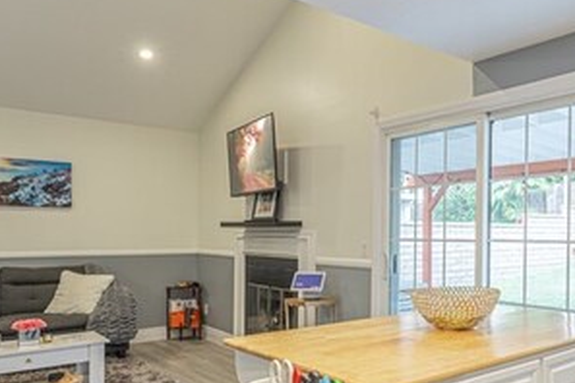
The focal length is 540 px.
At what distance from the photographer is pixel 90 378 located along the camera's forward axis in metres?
4.52

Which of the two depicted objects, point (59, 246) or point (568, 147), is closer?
point (568, 147)

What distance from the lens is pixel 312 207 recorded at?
4955 mm

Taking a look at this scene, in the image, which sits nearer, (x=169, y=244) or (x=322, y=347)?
(x=322, y=347)

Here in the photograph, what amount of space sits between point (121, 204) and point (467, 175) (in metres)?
4.52

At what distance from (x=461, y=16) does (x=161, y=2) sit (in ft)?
10.9

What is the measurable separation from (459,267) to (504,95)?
1153 mm

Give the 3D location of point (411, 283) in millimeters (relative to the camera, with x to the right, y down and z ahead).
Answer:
(915, 677, 3838)

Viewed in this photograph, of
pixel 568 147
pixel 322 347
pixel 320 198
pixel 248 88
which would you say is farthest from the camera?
pixel 248 88

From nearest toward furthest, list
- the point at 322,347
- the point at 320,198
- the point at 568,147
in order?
the point at 322,347 → the point at 568,147 → the point at 320,198

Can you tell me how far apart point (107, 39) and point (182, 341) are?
3.26 metres

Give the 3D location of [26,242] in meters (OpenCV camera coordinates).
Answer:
(-2.58, 0.56, 6.34)

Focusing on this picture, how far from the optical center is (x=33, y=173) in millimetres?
6406

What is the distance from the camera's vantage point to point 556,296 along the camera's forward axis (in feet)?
9.02

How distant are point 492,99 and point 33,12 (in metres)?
4.02

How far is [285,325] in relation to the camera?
184 inches

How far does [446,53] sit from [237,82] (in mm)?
3476

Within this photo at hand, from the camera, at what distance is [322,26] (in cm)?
489

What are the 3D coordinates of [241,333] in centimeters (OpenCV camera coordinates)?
(-44, 150, 582)

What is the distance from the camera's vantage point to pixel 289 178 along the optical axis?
5.31 metres

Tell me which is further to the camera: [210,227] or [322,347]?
[210,227]

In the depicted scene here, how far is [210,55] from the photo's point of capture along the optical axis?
596cm

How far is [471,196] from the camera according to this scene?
336 cm
